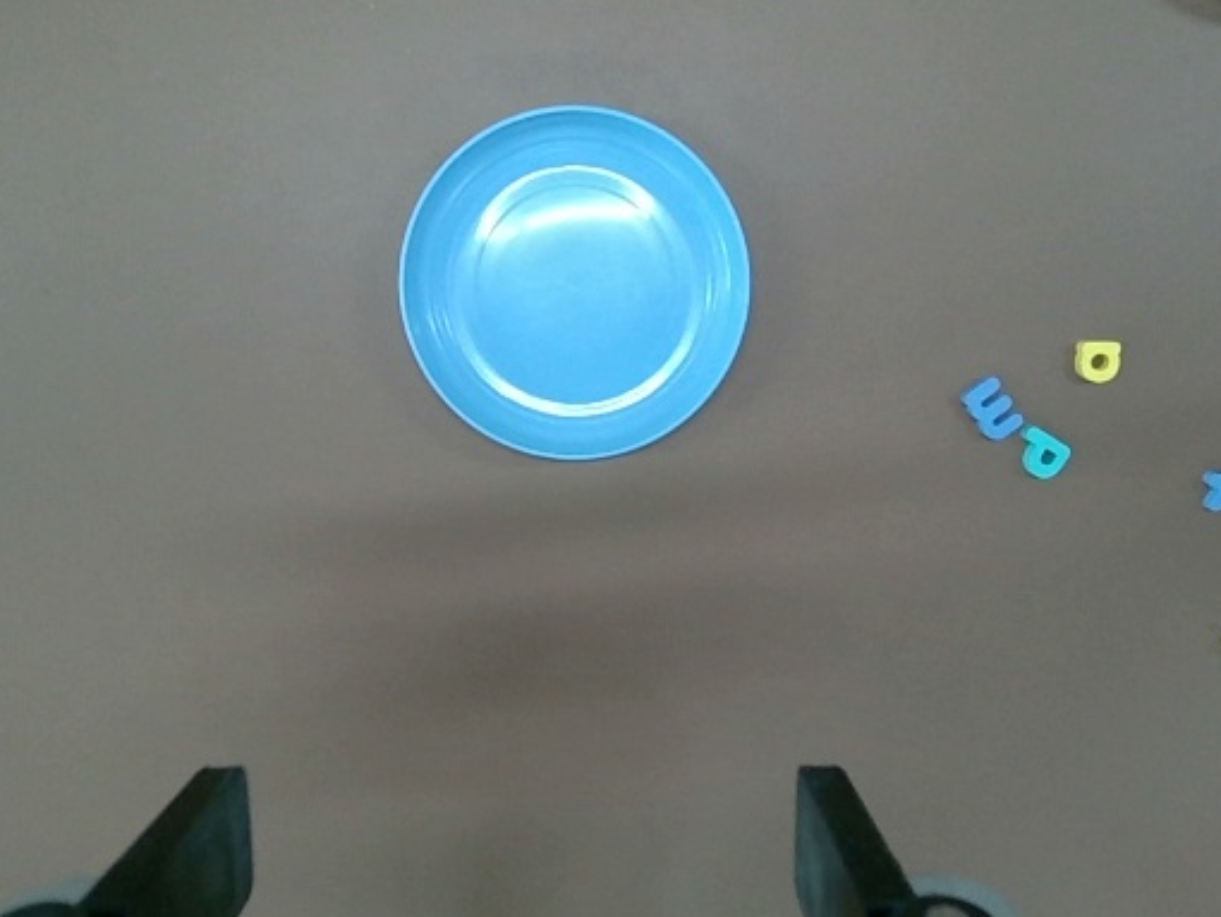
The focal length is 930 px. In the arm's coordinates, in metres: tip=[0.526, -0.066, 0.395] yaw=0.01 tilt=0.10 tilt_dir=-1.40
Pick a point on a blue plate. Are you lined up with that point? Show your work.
Blue plate: at (573, 252)
Where the gripper would land: (556, 420)
Error right in the picture ≈ 0.012 m
Error up in the picture ≈ 0.097 m
Picture right, in the arm's axes = (cos(yaw), sin(yaw)) = (cos(0.01), sin(0.01)) = (1.000, 0.010)
Picture up, in the arm's axes = (-sin(yaw), cos(yaw)) = (-0.010, 1.000)
Move = error right × picture right + error up × picture up = 0.012 × (1.000, 0.010) + 0.097 × (-0.010, 1.000) = (0.011, 0.097) m
New position = tip + move = (0.526, -0.066) + (0.011, 0.097) = (0.537, 0.031) m
Length of the move = √(0.011² + 0.097²) = 0.098 m
Lined up (within 0.02 m)? 0.098 ≥ 0.02, so no
